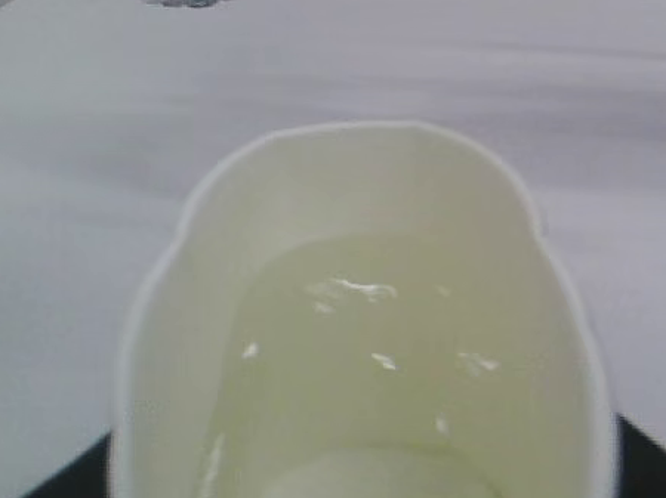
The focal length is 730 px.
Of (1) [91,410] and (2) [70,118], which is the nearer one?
(1) [91,410]

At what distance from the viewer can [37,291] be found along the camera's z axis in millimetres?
310

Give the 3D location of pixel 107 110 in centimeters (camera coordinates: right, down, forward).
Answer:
(-13.2, -8.2, 42.9)

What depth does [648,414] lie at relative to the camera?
0.748 ft

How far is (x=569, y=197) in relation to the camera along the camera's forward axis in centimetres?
31.4

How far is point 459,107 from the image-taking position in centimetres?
38.4

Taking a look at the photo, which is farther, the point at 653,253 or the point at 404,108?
the point at 404,108

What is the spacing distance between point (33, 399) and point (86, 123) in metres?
0.202

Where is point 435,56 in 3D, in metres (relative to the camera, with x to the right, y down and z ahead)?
(0.062, -0.116, 0.433)

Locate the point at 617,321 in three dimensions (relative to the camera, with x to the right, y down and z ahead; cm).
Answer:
(10.1, 2.6, 25.8)

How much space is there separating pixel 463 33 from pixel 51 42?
0.949 ft

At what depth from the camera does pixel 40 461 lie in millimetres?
243

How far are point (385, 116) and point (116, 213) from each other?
0.480ft

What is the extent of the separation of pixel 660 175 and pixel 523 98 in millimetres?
92

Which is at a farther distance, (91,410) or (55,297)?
(55,297)

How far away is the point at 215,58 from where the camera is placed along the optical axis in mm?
467

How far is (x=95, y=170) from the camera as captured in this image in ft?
1.242

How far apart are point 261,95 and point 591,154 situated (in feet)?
0.620

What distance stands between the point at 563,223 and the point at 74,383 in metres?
0.200

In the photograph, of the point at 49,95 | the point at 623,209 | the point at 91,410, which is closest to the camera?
the point at 91,410

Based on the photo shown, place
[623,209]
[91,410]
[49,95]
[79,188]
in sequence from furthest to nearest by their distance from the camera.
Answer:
[49,95]
[79,188]
[623,209]
[91,410]

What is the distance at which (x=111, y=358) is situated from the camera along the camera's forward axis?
27.4 centimetres

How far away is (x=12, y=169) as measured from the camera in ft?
1.272
